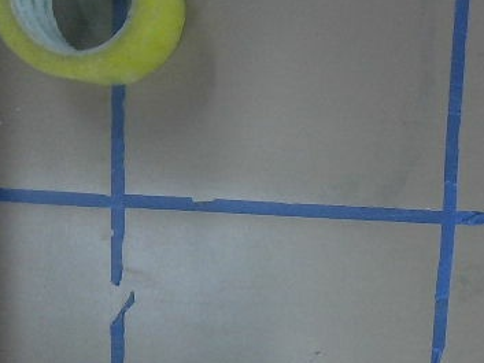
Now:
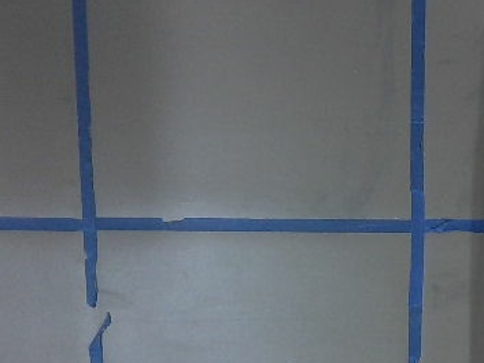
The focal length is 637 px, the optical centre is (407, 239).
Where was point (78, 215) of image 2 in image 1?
[107, 192]
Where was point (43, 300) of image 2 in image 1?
[65, 276]
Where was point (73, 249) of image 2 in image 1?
[100, 226]
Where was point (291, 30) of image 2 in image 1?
[332, 15]
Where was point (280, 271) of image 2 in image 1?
[308, 257]
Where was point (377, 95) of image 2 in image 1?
[415, 84]
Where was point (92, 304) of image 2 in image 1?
[116, 282]
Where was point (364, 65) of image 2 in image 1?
[403, 53]
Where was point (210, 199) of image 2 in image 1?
[241, 181]
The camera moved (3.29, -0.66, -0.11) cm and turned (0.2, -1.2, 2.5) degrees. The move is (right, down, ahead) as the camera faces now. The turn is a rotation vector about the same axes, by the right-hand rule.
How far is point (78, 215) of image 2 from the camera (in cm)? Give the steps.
Same point in image 1: (107, 192)
Lens distortion: small
Corrected for the turn = (107, 192) rotated by (-0.2, 1.2, -2.5) degrees = (122, 207)
Disparity in x = 122 - 78 = 44 px
Pixels from centre = 122 - 407 = -285 px
Depth = (focal length × move right - pixels from centre × move ahead) / disparity = (637 × 3.29 - (-285) × (-0.11)) / 44 = (2095.73 - 31.35) / 44 = 2064.38 / 44 = 46.9 cm
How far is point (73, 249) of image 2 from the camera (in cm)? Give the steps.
Same point in image 1: (100, 226)
Lens distortion: small
Corrected for the turn = (100, 226) rotated by (-0.2, 1.2, -2.5) degrees = (116, 241)
Disparity in x = 116 - 73 = 43 px
Pixels from centre = 116 - 407 = -291 px
Depth = (focal length × move right - pixels from centre × move ahead) / disparity = (637 × 3.29 - (-291) × (-0.11)) / 43 = (2095.73 - 32.01) / 43 = 2063.72 / 43 = 48.0 cm
